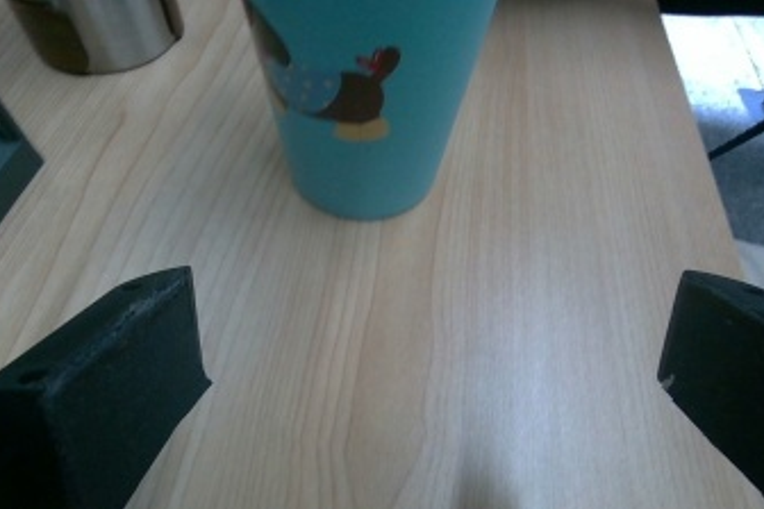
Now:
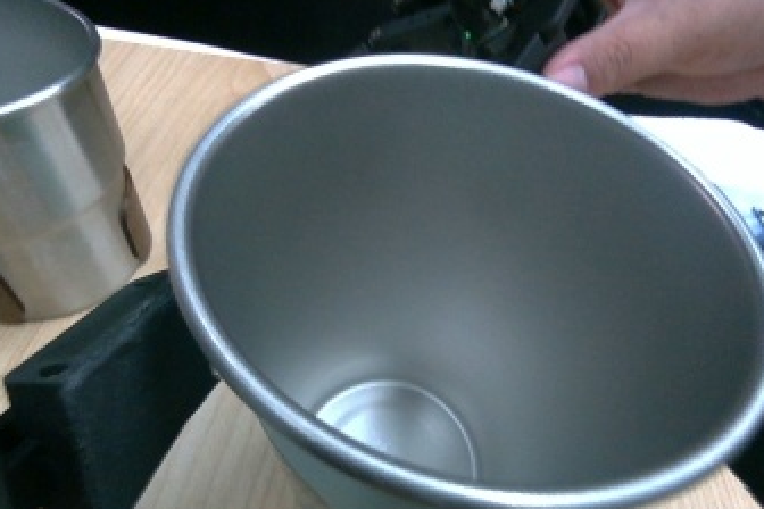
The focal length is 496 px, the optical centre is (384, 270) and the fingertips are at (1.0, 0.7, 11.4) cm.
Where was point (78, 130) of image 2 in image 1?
out of view
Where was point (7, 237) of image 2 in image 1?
out of view
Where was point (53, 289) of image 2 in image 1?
[106, 40]
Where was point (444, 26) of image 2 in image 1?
out of view
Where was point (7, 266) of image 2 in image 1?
[72, 8]
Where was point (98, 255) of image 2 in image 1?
[137, 18]
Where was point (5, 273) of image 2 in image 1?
[71, 15]
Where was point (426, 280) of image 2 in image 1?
out of view
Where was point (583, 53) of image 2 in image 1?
out of view
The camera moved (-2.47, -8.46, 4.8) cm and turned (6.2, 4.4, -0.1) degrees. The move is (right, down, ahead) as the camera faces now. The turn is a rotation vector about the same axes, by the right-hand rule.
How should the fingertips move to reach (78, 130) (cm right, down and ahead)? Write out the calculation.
In image 1: out of view, so can't triangulate
Depth by eye ≈ 14.0 cm
Right of the camera = (x - centre x) · depth / focal length = (78 - 384) · 14.0 / 496 = -8.6 cm
Down from the camera = (y - centre y) · depth / focal length = (130 - 270) · 14.0 / 496 = -4.0 cm
Offset = (right, down, depth) - fingertips = (-8.6, -4.0, 14.0) - (1.0, 0.7, 11.4) = (-9.6, -4.7, 2.6) cm
Is that point where the fingertips would close? no
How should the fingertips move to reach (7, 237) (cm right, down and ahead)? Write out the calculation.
In image 1: out of view, so can't triangulate
Depth by eye ≈ 14.4 cm
Right of the camera ≈ -11.1 cm
Down from the camera ≈ -1.0 cm
Offset = (right, down, depth) - fingertips = (-11.1, -1.0, 14.4) - (1.0, 0.7, 11.4) = (-12.1, -1.7, 3.0) cm
Is that point where the fingertips would close? no
